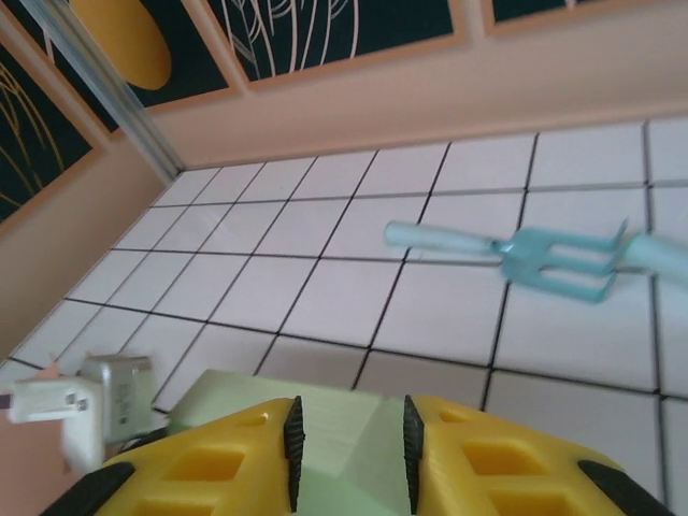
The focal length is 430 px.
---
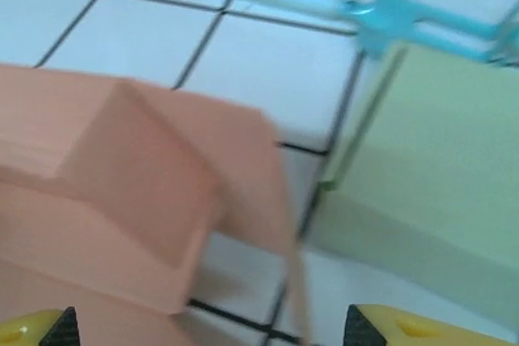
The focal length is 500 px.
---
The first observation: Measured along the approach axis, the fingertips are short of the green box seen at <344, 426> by 2.2 in.
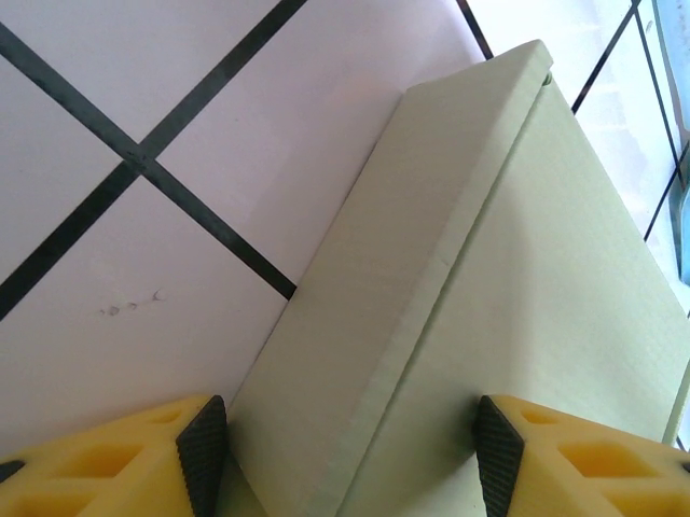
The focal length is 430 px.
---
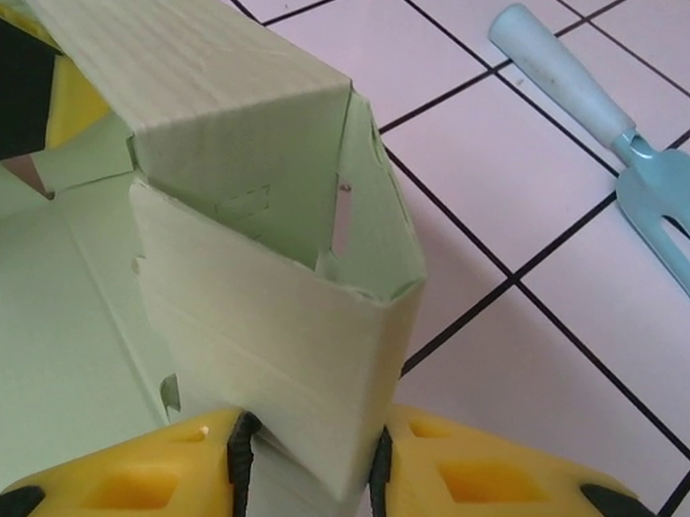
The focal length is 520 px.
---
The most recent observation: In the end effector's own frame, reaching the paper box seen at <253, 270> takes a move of 0.3 in left, 1.5 in up and 0.3 in back.
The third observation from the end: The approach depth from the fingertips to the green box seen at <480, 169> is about 4.5 in.
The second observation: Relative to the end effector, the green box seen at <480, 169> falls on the right.
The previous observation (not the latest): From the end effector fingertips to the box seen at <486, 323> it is 1.4 in.
